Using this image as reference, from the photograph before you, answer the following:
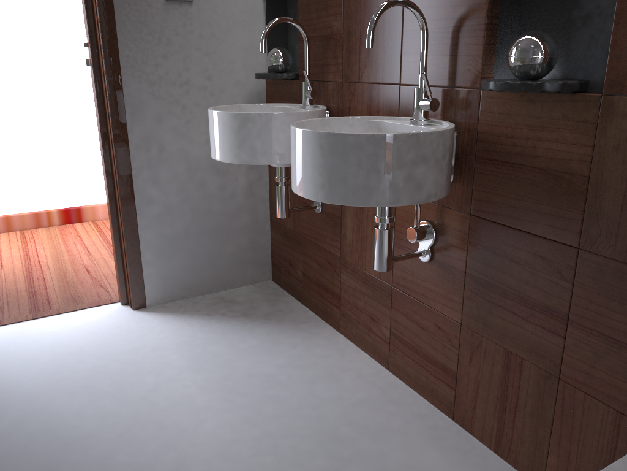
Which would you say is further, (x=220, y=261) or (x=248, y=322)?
(x=220, y=261)

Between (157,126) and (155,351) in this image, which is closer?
(155,351)

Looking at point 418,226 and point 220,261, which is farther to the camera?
point 220,261

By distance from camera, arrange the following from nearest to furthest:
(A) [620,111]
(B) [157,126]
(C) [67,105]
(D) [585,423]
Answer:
(A) [620,111] < (D) [585,423] < (B) [157,126] < (C) [67,105]

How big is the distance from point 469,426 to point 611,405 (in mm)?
481

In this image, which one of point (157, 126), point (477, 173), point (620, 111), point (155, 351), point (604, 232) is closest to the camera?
point (620, 111)

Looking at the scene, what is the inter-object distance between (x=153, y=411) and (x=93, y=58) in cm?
134

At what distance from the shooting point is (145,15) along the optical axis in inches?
81.6

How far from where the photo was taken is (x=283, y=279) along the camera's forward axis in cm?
253

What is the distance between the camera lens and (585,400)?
3.94ft

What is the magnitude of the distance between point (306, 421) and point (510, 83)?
109cm

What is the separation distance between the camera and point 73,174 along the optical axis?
3.56m

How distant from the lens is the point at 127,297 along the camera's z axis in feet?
7.88

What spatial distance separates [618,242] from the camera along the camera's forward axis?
1076mm

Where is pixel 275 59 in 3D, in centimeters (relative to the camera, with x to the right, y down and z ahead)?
(-15, -70, 216)

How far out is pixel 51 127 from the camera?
343 cm

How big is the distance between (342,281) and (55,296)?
1367mm

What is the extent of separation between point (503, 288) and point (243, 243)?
142 cm

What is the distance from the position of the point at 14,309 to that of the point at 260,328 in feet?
3.62

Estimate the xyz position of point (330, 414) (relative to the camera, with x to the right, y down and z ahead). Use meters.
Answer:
(0.05, 0.54, 1.65)

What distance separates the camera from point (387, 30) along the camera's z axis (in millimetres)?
1600

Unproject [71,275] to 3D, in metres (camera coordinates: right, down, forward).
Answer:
(-1.22, 0.20, 2.73)

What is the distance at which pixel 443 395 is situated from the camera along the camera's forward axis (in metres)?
1.64
